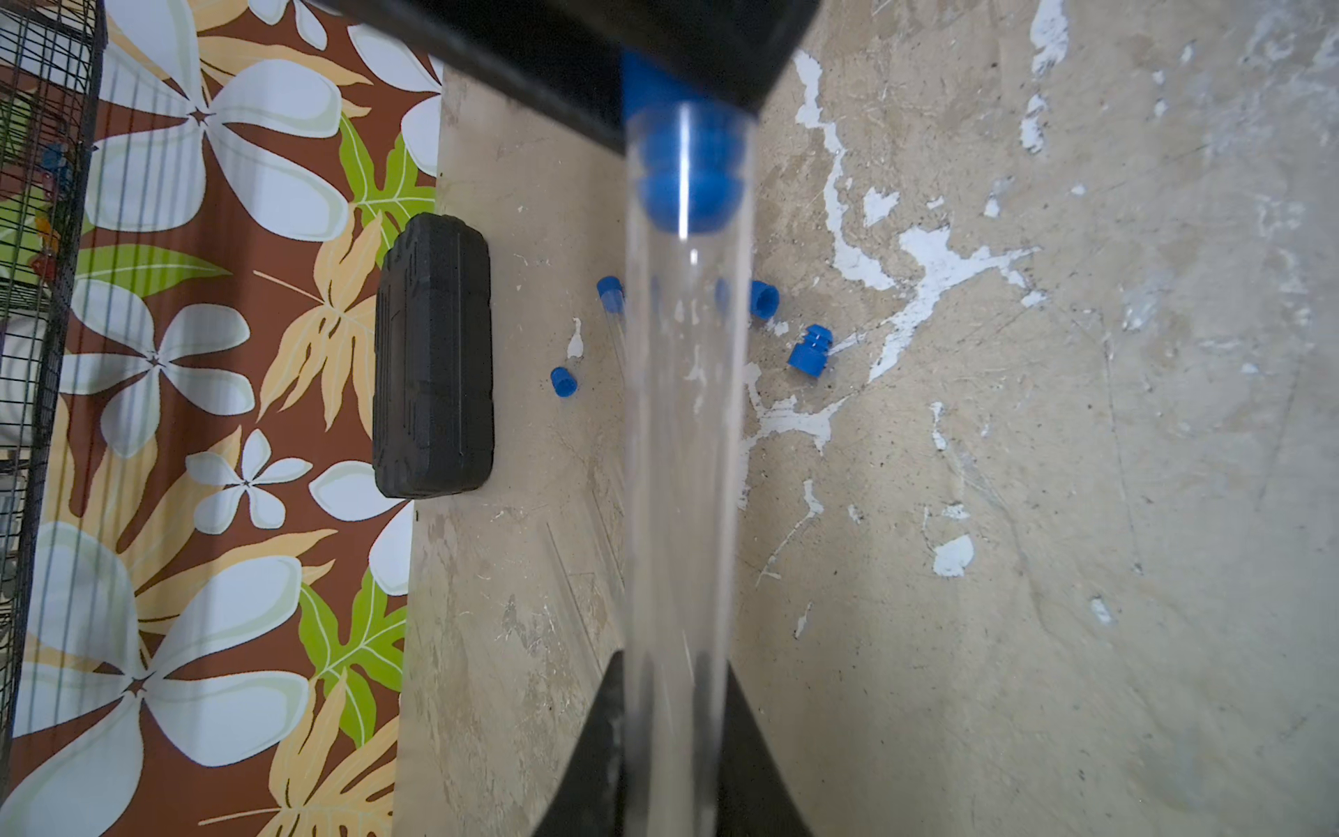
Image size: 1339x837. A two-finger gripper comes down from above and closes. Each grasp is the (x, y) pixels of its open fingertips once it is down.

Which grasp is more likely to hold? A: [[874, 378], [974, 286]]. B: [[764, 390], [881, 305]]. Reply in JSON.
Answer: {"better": "B", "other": "misses"}

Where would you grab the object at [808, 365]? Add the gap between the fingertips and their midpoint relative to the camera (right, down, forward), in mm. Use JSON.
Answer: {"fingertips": [[787, 336], [853, 368]], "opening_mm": 37, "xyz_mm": [71, -27, 220]}

